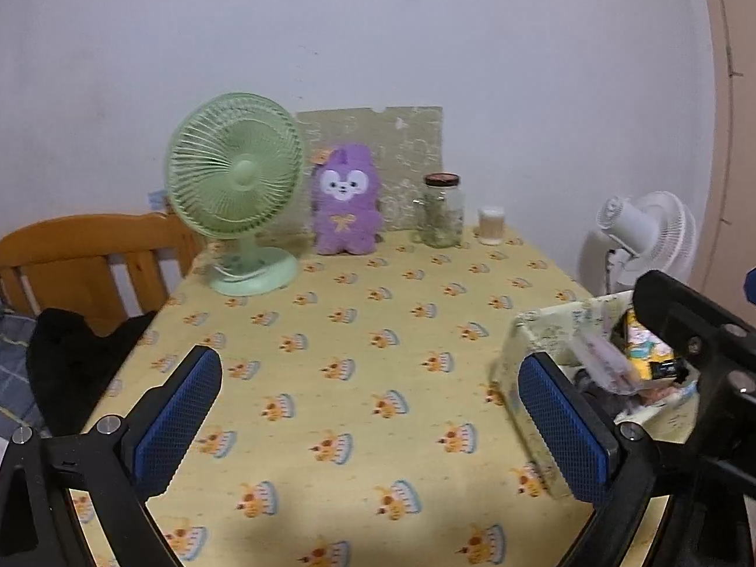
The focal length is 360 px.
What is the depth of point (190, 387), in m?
0.09
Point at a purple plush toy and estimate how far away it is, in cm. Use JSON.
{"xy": [345, 190], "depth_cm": 68.2}
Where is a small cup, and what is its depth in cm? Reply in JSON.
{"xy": [491, 229], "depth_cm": 70.8}
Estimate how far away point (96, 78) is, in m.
0.60
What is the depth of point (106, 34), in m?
0.56
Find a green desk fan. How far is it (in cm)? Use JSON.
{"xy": [235, 158], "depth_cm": 45.9}
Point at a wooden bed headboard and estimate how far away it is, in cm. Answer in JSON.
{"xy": [60, 256], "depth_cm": 71.2}
